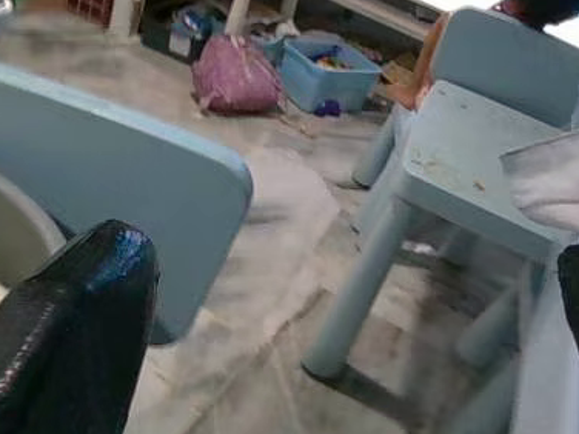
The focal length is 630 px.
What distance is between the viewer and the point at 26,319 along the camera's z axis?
68 mm

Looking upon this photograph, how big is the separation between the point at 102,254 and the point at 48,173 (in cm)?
43.4

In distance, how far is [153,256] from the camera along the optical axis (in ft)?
0.324

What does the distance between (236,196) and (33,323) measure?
16.13 inches

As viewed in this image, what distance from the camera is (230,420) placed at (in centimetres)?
108.4

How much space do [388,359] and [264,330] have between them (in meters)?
0.273

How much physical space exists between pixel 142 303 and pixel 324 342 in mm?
1112

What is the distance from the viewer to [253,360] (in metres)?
1.207

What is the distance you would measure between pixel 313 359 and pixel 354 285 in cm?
20.2

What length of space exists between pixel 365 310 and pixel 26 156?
2.487 feet

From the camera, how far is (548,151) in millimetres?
327

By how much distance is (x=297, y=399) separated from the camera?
1161mm

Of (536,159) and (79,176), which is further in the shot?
(79,176)

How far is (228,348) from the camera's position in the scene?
3.986 ft

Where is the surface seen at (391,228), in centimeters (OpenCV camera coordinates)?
(17.0, 2.0, 101.9)

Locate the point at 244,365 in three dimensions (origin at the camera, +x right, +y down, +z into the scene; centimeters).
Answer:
(-8.5, 28.5, 119.4)

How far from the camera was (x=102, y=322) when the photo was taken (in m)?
0.077

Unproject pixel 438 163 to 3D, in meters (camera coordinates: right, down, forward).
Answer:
(0.248, -0.087, 1.022)

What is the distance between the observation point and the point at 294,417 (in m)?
1.127
